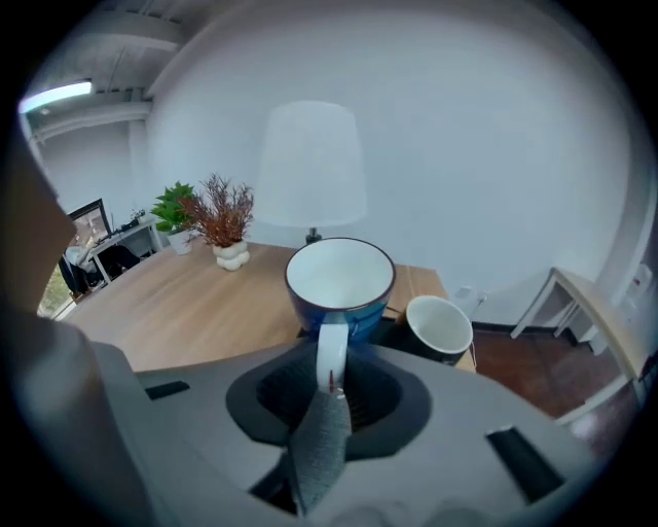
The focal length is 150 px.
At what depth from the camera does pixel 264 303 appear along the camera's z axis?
0.329 meters

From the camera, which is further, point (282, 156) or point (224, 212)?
point (224, 212)

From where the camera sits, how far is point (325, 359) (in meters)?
0.091

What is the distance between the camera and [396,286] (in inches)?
15.18

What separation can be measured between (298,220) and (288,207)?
2.2cm

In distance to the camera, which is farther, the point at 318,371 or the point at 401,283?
the point at 401,283

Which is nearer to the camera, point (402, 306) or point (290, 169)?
point (290, 169)

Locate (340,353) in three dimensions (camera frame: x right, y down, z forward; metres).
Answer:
(0.007, 0.060, 0.092)

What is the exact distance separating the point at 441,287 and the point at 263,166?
1.634 ft

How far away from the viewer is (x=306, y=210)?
19.0cm

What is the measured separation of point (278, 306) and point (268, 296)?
0.136 ft

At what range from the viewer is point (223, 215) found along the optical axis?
0.346 m

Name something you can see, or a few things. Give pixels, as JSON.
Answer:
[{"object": "dark cup", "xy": [439, 327]}, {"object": "blue cup", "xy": [338, 284]}]

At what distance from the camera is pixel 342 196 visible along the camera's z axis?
7.67 inches

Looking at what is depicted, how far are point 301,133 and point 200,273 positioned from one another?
501mm

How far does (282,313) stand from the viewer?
0.308 meters

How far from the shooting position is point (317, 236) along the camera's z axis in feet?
1.059

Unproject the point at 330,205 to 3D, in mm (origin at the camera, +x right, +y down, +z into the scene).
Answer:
(1, -72, 193)
